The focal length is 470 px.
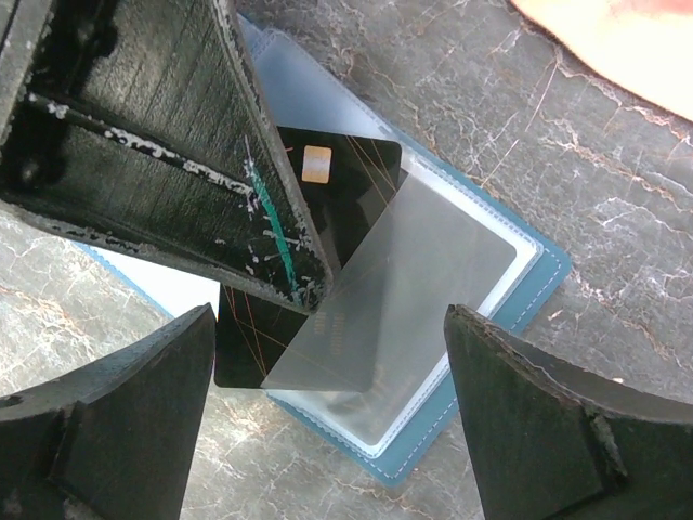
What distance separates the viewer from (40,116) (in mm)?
92

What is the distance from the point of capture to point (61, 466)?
0.210 ft

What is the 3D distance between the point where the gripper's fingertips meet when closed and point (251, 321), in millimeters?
32

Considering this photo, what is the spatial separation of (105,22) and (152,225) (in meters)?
0.04

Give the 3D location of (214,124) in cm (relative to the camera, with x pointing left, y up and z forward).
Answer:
(3.0, 3.0, 10.4)

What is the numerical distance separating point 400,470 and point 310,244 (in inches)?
4.03

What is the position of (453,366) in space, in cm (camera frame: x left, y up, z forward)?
(-3.2, -3.2, 14.2)

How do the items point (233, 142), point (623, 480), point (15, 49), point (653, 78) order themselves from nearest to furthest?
point (623, 480) → point (15, 49) → point (233, 142) → point (653, 78)

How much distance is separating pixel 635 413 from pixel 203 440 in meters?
0.15

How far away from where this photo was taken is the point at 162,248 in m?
0.11

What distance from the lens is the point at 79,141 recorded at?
0.325 feet

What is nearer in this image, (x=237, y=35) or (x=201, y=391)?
(x=237, y=35)

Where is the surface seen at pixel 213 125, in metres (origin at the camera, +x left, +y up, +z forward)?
(0.030, 0.030, 0.104)

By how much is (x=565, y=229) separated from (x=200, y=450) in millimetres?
156

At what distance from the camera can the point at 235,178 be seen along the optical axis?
0.357 feet

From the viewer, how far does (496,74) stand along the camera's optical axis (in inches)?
6.54

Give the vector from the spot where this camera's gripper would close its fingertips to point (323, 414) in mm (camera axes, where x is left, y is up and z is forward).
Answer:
(3, -40, 23)

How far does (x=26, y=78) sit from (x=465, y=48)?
0.14m

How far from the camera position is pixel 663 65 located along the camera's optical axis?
6.26 inches

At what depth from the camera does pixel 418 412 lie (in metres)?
0.17

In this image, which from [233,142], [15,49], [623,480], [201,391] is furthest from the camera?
[201,391]

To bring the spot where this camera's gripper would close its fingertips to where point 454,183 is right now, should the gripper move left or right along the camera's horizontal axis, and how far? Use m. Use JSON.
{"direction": "right", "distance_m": 0.043}

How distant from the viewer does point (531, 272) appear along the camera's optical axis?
168 mm

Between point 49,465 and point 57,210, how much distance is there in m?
0.06

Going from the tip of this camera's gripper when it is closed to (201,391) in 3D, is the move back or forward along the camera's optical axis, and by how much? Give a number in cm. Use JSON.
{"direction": "back", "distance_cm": 1.9}

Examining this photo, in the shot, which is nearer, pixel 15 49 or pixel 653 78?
pixel 15 49

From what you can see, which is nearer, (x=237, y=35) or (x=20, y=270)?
(x=237, y=35)
